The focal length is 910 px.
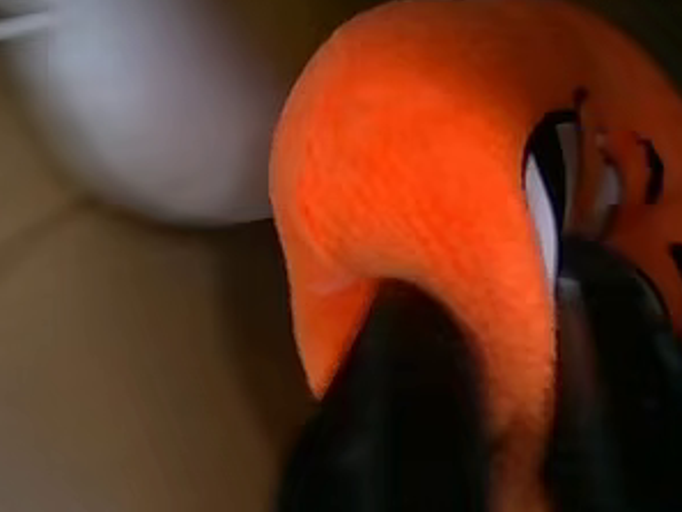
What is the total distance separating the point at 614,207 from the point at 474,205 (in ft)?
0.105

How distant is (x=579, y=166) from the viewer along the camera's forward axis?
0.095 m

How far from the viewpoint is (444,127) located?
0.081 m

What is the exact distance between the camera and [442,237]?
0.252ft

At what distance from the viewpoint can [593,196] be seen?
98 mm

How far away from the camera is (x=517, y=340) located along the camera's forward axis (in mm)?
73

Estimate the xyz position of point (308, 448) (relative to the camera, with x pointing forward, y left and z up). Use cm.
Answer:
(7.4, 0.2, -1.5)

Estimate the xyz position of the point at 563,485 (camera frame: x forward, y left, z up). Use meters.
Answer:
(0.068, -0.017, -0.017)

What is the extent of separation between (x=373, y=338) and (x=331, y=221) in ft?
0.046

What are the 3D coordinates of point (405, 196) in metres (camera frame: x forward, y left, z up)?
(0.079, -0.006, 0.005)

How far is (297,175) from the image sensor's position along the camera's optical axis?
0.089 m

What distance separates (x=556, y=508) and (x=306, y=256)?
34 mm

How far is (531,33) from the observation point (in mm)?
97

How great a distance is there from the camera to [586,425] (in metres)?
0.068

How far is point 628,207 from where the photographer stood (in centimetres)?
10.4
